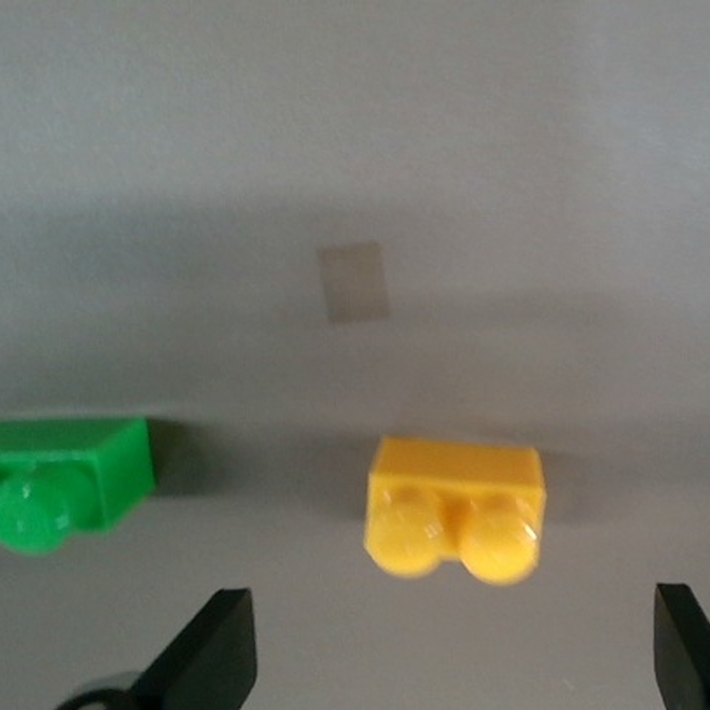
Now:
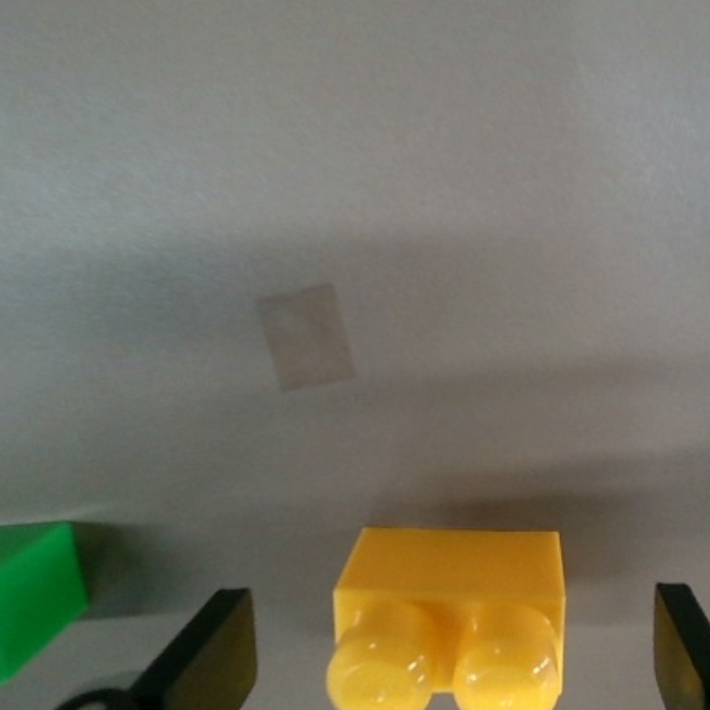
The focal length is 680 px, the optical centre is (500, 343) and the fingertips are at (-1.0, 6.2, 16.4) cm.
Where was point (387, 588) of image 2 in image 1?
[408, 476]
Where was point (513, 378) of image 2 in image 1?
[515, 329]
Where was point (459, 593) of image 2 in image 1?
[463, 484]
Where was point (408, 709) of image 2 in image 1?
[427, 564]
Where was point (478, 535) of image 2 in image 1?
[476, 447]
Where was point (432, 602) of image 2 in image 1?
[442, 489]
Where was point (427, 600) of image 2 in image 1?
[438, 487]
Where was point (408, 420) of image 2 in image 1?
[429, 354]
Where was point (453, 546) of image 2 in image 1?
[456, 454]
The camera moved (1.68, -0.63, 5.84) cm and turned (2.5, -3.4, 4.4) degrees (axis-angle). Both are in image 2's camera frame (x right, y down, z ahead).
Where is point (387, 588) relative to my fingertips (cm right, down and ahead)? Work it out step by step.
In image 1: (408, 476)
Lens distortion: small
Without the rotation = (408, 476) rotated by (-2.5, 3.4, -4.4) degrees = (460, 511)
Parallax in y = 511 - 588 = -77 px
Pixels from centre = 511 - 343 = 168 px
Depth = (focal length * move down - pixels from centre * move ahead) / parallax = (680 * (-0.63) - 168 * 5.84) / (-77) = (-428.4 - 981.12) / (-77) = -1409.52 / (-77) = 18.3 cm
Right of the camera = (x - centre x) * depth / focal length = (387 - 500) * 18.3 / 680 = -3.0 cm
Down from the camera = (y - centre y) * depth / focal length = (588 - 343) * 18.3 / 680 = 6.6 cm
From the fingertips = (right, down, depth) - fingertips = (-3.0, 6.6, 18.3) - (-1.0, 6.2, 16.4) = (-2.0, 0.4, 1.9) cm
Would closing now pinch that exact spot? no
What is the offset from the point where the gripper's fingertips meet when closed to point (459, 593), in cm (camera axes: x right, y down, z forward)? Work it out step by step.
In image 1: (463, 484)
Lens distortion: small
Without the rotation = (463, 484) rotated by (-2.5, 3.4, -4.4) degrees = (515, 516)
Parallax in y = 516 - 593 = -77 px
Pixels from centre = 516 - 343 = 173 px
Depth = (focal length * move down - pixels from centre * move ahead) / parallax = (680 * (-0.63) - 173 * 5.84) / (-77) = (-428.4 - 1010.32) / (-77) = -1438.72 / (-77) = 18.7 cm
Right of the camera = (x - centre x) * depth / focal length = (459 - 500) * 18.7 / 680 = -1.1 cm
Down from the camera = (y - centre y) * depth / focal length = (593 - 343) * 18.7 / 680 = 6.9 cm
From the fingertips = (right, down, depth) - fingertips = (-1.1, 6.9, 18.7) - (-1.0, 6.2, 16.4) = (-0.1, 0.7, 2.3) cm
Would closing now pinch that exact spot? no
